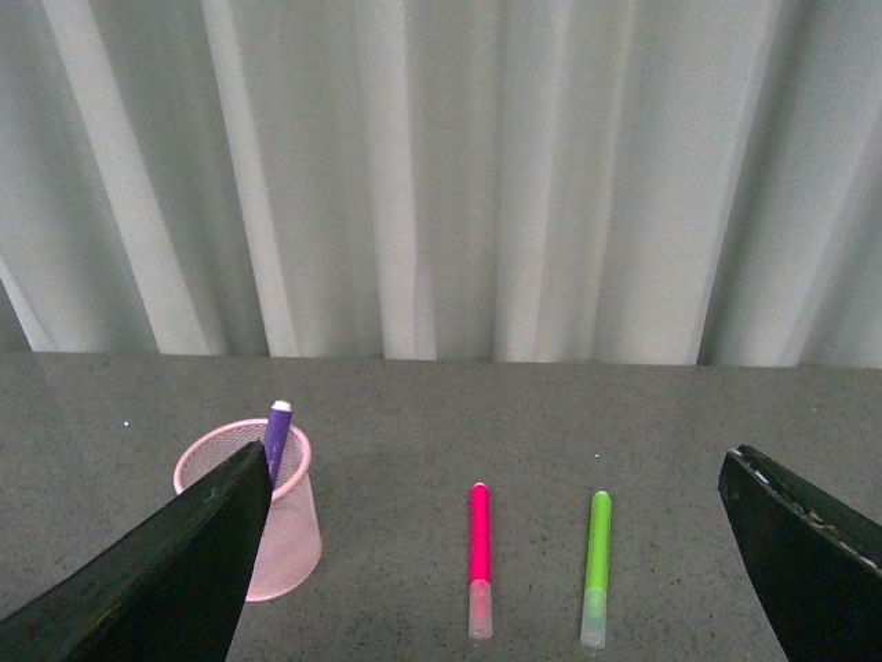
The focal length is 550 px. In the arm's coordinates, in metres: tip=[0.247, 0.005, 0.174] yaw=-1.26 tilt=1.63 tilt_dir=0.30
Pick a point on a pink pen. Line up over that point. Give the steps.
Pink pen: pixel (478, 582)
Spot straight below the gripper: below the picture
Gap right in the picture ≈ 0.011 m
Gap up in the picture ≈ 0.188 m
Picture right, in the arm's axes = (cos(yaw), sin(yaw)) = (cos(-1.26), sin(-1.26)) = (0.306, -0.952)
Picture up, in the arm's axes = (-sin(yaw), cos(yaw)) = (0.952, 0.306)
Move = gap right · picture right + gap up · picture up = 0.011 · (0.306, -0.952) + 0.188 · (0.952, 0.306) = (0.182, 0.047) m
Goal = tip + move = (0.247, 0.005) + (0.182, 0.047) = (0.429, 0.052) m
Length of the move = √(0.182² + 0.047²) = 0.188 m
Lined up to begin with (within 0.02 m)? 0.188 ≥ 0.02, so no
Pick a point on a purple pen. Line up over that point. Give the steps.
Purple pen: pixel (280, 414)
Spot straight below the gripper: below the picture
Gap right in the picture ≈ -0.105 m
Gap up in the picture ≈ 0.187 m
Picture right, in the arm's axes = (cos(yaw), sin(yaw)) = (cos(-1.26), sin(-1.26)) = (0.306, -0.952)
Picture up, in the arm's axes = (-sin(yaw), cos(yaw)) = (0.952, 0.306)
Move = gap right · picture right + gap up · picture up = -0.105 · (0.306, -0.952) + 0.187 · (0.952, 0.306) = (0.146, 0.157) m
Goal = tip + move = (0.247, 0.005) + (0.146, 0.157) = (0.393, 0.162) m
Length of the move = √(0.146² + 0.157²) = 0.214 m
Lined up to begin with (within 0.02 m)? 0.214 ≥ 0.02, so no
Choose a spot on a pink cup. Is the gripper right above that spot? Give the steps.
Pink cup: pixel (290, 552)
Spot straight below the gripper: below the picture
Gap right in the picture ≈ -0.117 m
Gap up in the picture ≈ 0.187 m
Picture right, in the arm's axes = (cos(yaw), sin(yaw)) = (cos(-1.26), sin(-1.26)) = (0.306, -0.952)
Picture up, in the arm's axes = (-sin(yaw), cos(yaw)) = (0.952, 0.306)
Move = gap right · picture right + gap up · picture up = -0.117 · (0.306, -0.952) + 0.187 · (0.952, 0.306) = (0.142, 0.169) m
Goal = tip + move = (0.247, 0.005) + (0.142, 0.169) = (0.389, 0.174) m
Length of the move = √(0.142² + 0.169²) = 0.221 m
Lined up (within 0.02 m)? 0.221 ≥ 0.02, so no
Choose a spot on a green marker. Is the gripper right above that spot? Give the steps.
Green marker: pixel (593, 637)
Spot straight below the gripper: below the picture
Gap right in the picture ≈ 0.084 m
Gap up in the picture ≈ 0.150 m
Picture right, in the arm's axes = (cos(yaw), sin(yaw)) = (cos(-1.26), sin(-1.26)) = (0.306, -0.952)
Picture up, in the arm's axes = (-sin(yaw), cos(yaw)) = (0.952, 0.306)
Move = gap right · picture right + gap up · picture up = 0.084 · (0.306, -0.952) + 0.150 · (0.952, 0.306) = (0.169, -0.034) m
Goal = tip + move = (0.247, 0.005) + (0.169, -0.034) = (0.416, -0.029) m
Length of the move = √(0.169² + (-0.034)²) = 0.172 m
Lined up (within 0.02 m)? 0.172 ≥ 0.02, so no
